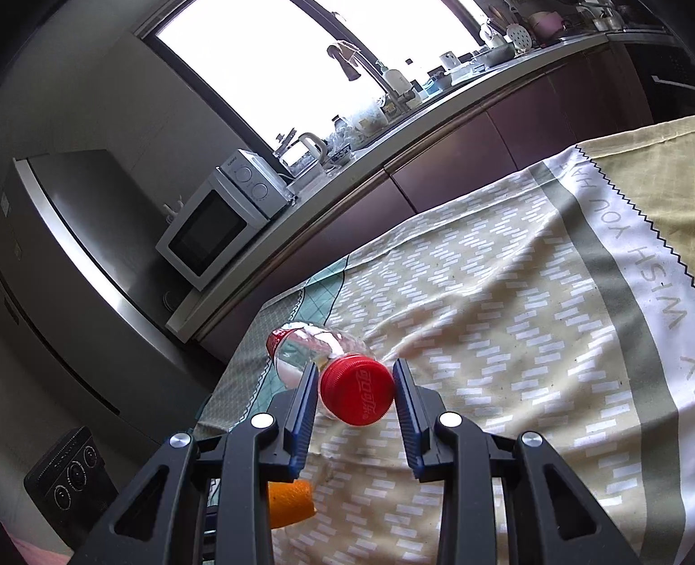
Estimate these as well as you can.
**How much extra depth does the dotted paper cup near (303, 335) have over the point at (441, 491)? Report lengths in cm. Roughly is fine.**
This image doesn't seem to have a dotted paper cup in it.

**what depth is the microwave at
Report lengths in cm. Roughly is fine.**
Close to 81 cm.

